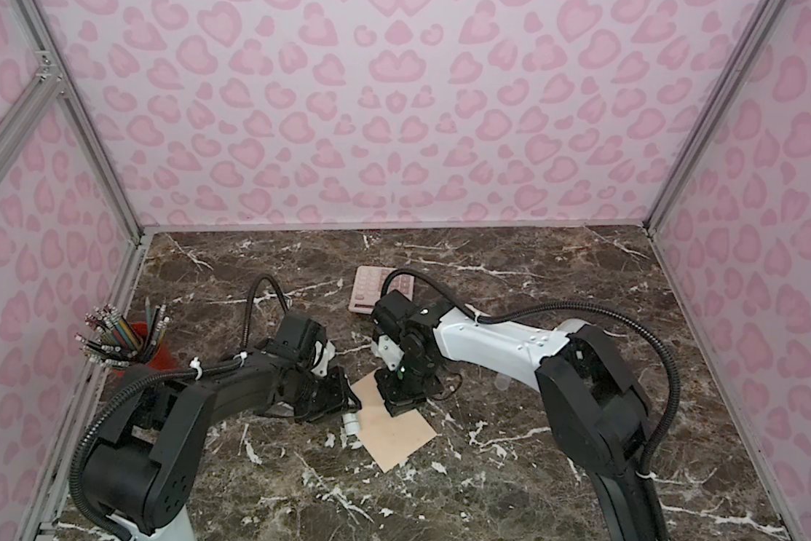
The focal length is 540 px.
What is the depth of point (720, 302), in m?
1.060
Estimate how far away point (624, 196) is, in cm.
122.2
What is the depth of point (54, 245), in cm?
98.8
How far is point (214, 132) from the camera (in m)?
1.081
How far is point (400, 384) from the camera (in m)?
0.851
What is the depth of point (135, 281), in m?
1.158
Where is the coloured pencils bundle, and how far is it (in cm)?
(106, 338), 85.7 cm
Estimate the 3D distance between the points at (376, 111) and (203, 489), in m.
0.736
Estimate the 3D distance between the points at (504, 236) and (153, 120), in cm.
76.9
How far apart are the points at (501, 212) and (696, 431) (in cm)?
57.8
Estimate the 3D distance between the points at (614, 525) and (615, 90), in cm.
75.7
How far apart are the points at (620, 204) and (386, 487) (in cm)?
82.8
